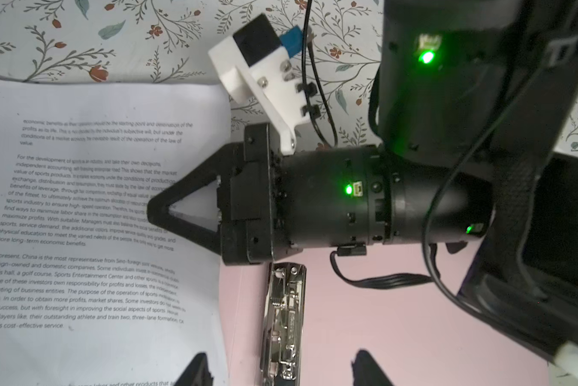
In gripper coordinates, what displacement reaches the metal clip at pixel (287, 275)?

8 mm right, 70 mm down, 129 mm forward

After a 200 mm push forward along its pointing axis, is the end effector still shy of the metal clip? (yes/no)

No

